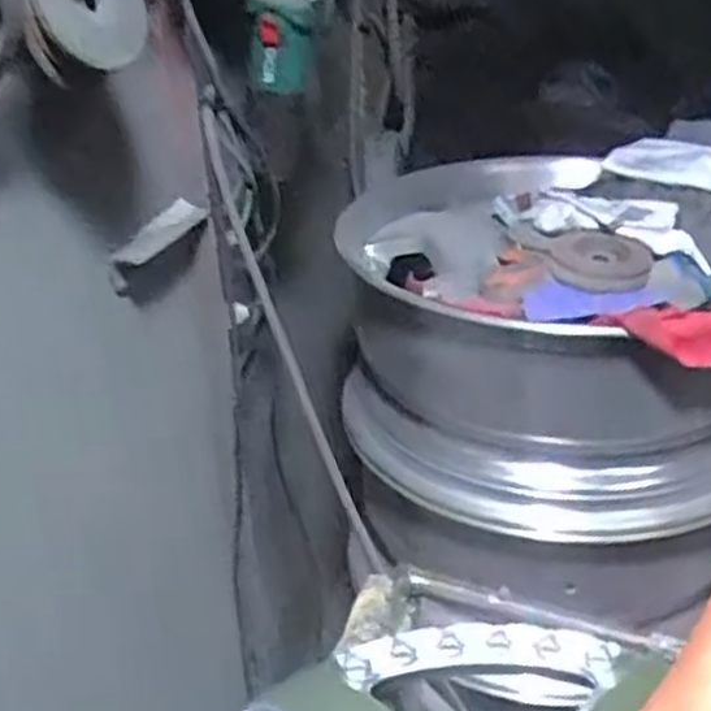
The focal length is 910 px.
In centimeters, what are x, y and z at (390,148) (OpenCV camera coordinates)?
(4.9, -28.9, 126.7)

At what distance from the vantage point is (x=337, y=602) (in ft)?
4.04

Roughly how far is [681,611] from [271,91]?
2.158 feet

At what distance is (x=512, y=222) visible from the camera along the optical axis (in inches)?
36.00

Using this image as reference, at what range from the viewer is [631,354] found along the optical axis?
75.7 cm

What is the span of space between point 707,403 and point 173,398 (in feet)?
1.56

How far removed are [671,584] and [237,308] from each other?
0.51 metres

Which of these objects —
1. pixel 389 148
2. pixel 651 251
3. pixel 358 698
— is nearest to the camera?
pixel 358 698

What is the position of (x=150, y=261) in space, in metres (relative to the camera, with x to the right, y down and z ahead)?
(-0.163, -0.074, 0.717)

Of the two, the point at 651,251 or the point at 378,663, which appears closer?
the point at 378,663

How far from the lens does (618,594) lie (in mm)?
892

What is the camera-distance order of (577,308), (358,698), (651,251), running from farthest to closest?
(651,251)
(577,308)
(358,698)

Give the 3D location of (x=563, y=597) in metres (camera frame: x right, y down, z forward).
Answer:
(0.202, 0.235, 0.885)

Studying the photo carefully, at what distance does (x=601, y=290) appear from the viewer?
2.615ft

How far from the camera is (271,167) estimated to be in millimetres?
895

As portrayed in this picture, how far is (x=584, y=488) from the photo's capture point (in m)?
0.82

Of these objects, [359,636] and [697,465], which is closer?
[359,636]

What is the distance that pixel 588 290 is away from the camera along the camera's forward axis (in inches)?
31.38

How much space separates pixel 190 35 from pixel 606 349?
0.41 metres

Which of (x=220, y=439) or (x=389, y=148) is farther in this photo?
(x=389, y=148)

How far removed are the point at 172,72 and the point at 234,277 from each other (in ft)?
0.73

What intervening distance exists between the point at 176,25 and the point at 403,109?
65.2cm

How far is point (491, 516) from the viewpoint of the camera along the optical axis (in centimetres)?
85.9
